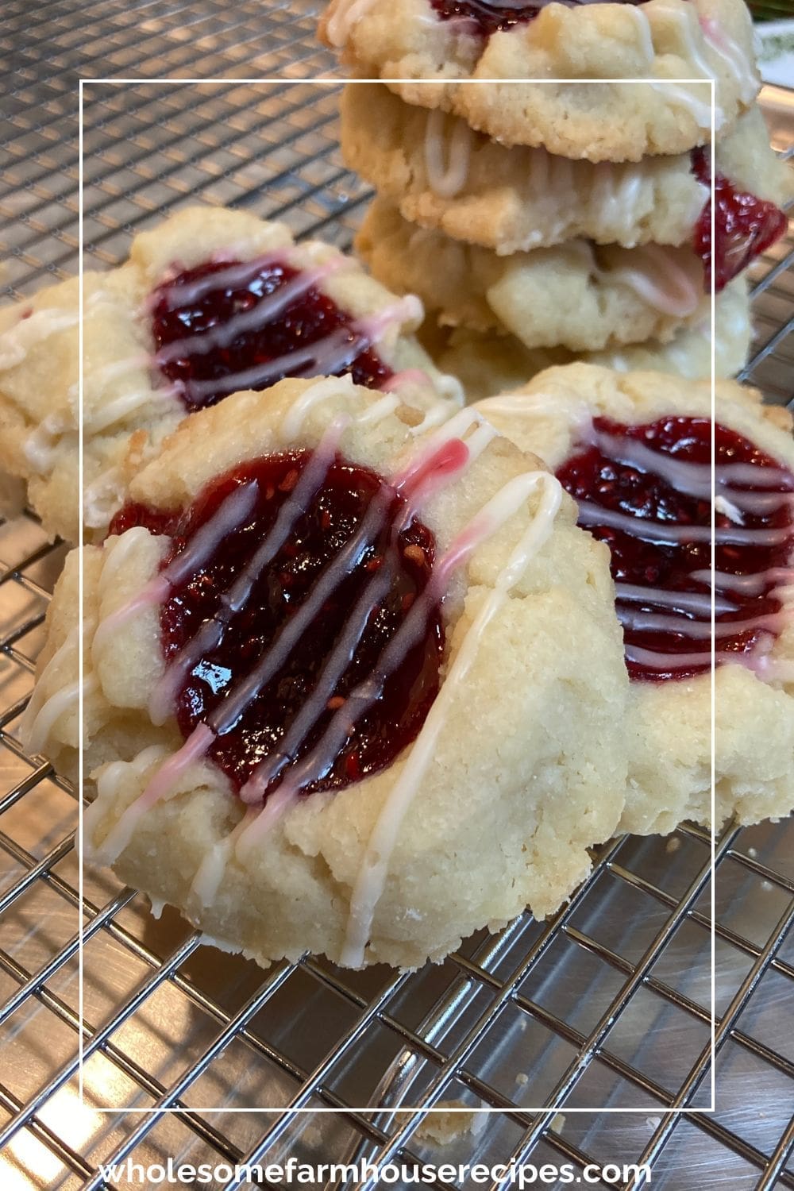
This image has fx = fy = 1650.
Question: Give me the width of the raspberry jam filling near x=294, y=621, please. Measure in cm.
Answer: Approximately 2.9 centimetres.

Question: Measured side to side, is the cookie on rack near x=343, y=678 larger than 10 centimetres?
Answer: nope

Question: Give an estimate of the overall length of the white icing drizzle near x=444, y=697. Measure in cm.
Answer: It's 5.4 centimetres long.

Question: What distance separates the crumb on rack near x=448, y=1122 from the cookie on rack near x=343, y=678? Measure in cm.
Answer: Just about 5.3 centimetres.

